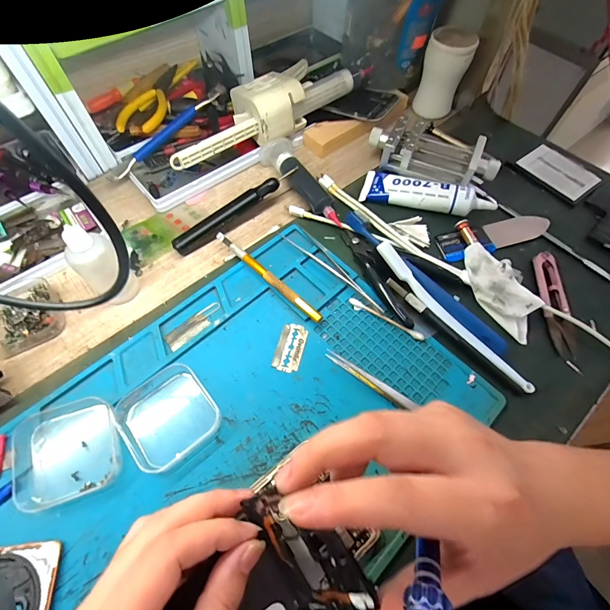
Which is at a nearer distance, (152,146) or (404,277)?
(404,277)

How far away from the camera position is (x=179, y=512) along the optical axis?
0.576 ft

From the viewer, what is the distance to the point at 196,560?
15.9 centimetres

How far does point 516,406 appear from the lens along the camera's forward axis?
261mm

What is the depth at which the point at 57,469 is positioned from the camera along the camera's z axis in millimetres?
232

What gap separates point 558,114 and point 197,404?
1.196 m

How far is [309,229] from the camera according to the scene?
34.7 centimetres

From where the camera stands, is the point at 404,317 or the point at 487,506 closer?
the point at 487,506

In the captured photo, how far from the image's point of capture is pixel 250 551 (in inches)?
6.71

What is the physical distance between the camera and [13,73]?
0.921ft

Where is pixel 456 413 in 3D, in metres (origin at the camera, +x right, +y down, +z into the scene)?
(0.081, 0.058, 0.177)

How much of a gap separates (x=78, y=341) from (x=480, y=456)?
1.019 ft

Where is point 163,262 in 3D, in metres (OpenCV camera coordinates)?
(-0.141, -0.043, 0.330)

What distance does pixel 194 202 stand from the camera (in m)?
0.370

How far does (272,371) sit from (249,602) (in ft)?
0.465

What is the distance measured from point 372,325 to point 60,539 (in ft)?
0.876

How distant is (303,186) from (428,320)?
0.191m

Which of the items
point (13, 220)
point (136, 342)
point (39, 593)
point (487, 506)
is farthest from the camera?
point (13, 220)

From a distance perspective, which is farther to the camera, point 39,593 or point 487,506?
point 39,593

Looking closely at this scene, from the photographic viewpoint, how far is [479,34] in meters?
0.386

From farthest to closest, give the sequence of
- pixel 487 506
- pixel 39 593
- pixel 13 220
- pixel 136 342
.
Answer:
pixel 13 220 > pixel 136 342 > pixel 39 593 > pixel 487 506

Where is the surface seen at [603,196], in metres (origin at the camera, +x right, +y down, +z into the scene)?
(0.332, -0.121, 0.370)

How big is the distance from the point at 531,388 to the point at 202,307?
0.281m
